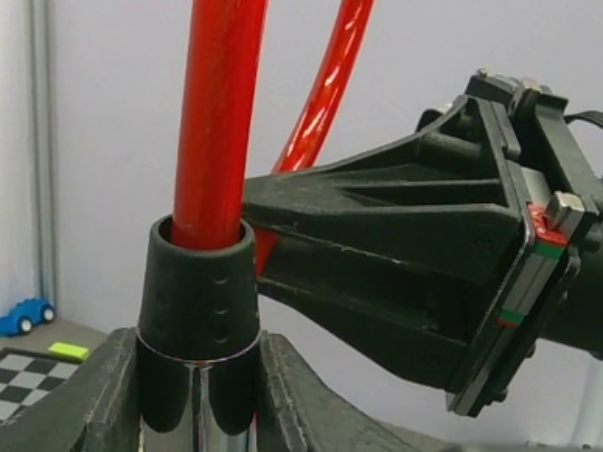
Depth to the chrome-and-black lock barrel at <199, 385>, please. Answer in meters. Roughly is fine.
0.12 m.
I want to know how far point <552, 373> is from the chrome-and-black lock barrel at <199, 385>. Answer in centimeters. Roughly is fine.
74 cm.
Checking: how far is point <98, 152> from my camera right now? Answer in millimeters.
943 mm.
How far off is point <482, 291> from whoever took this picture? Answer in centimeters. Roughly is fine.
20 cm.
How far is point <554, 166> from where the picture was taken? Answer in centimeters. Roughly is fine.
21 cm.
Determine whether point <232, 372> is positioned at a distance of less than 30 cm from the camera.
Yes.
